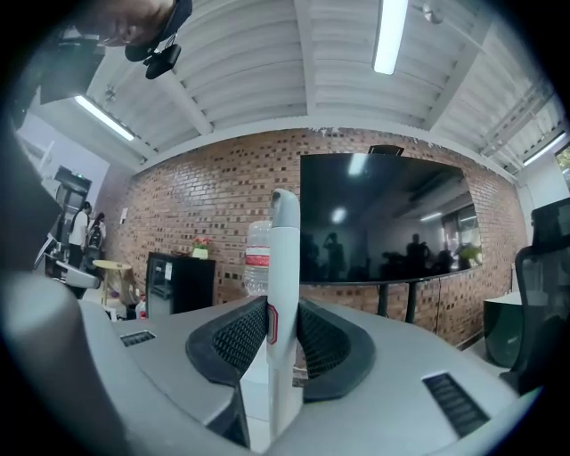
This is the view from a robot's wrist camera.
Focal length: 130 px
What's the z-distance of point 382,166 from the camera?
roughly 0.66m

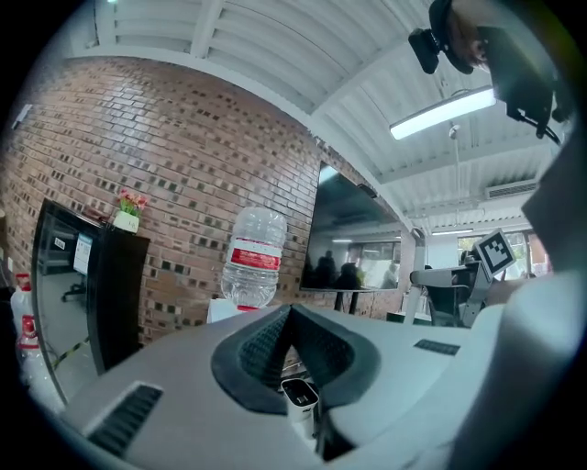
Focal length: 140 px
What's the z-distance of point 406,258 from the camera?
roughly 3.06m

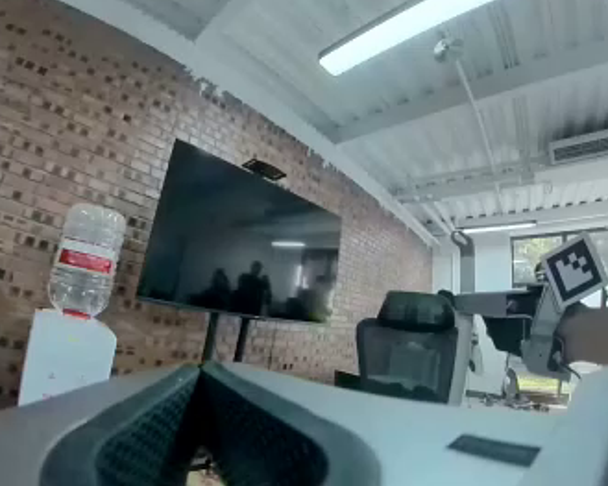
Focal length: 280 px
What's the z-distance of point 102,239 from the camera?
roughly 0.87m

